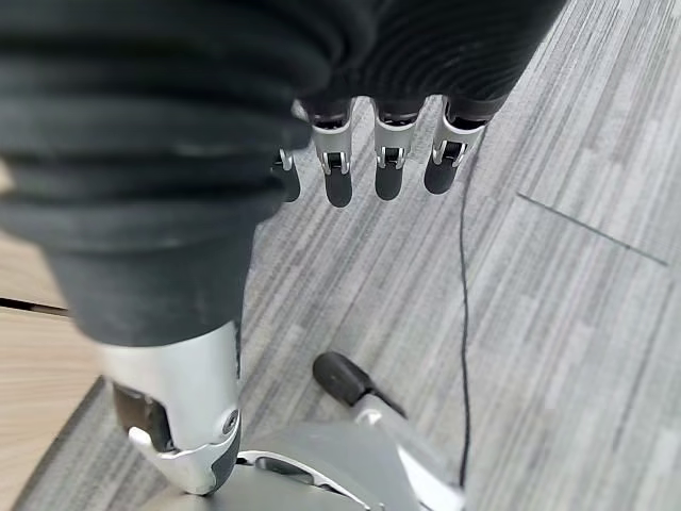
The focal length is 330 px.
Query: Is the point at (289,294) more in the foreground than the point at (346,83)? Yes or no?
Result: No
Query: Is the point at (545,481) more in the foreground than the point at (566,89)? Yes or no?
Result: Yes
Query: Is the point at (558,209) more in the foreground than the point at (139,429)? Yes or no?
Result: No
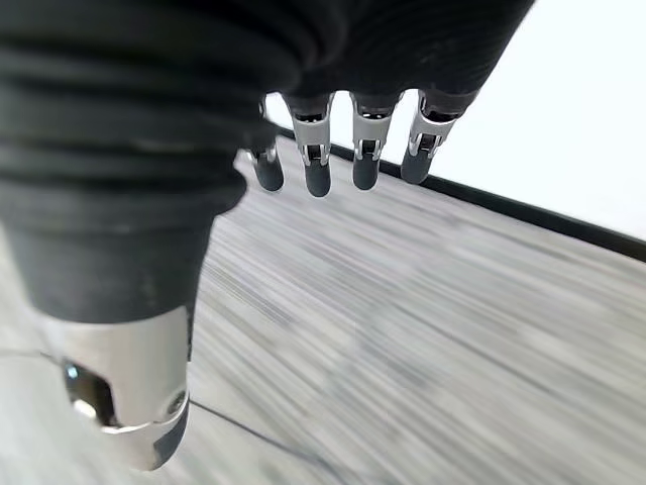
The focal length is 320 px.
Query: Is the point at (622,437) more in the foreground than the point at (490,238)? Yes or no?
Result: Yes
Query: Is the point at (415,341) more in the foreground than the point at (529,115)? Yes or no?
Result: No
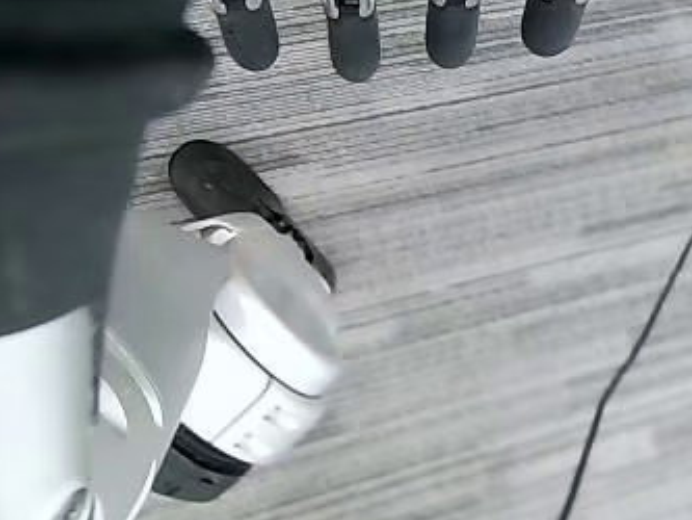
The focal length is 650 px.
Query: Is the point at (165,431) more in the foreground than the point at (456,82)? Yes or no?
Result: Yes
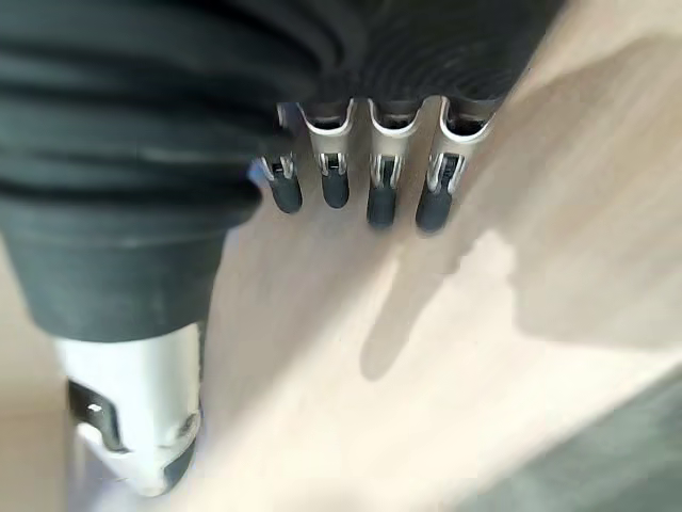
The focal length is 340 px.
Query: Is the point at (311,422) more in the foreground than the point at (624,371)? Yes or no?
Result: No
